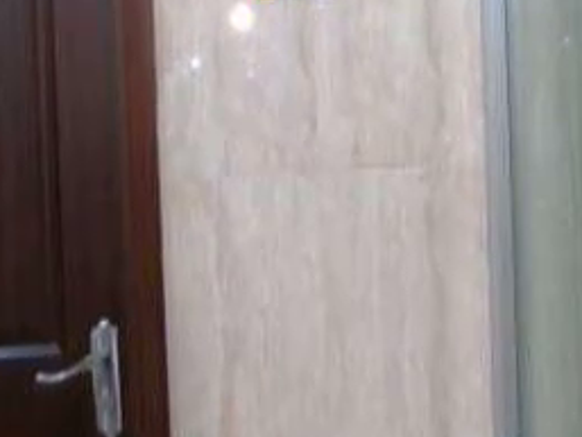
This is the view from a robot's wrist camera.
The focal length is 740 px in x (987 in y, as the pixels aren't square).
1. Pixel 306,408 — depth, in centimeters?
Approx. 116.0 cm.
2. Taking depth into account, what's the distance between pixel 306,408 and pixel 485,44, in centimeters?
Approx. 51.6 cm.
3. What's the distance from my viewpoint to pixel 426,114, in centimeters?
Approx. 117.1 cm.
4. Estimate how far from the lens pixel 146,406 is. In centimeters, please.
Approx. 113.2 cm.
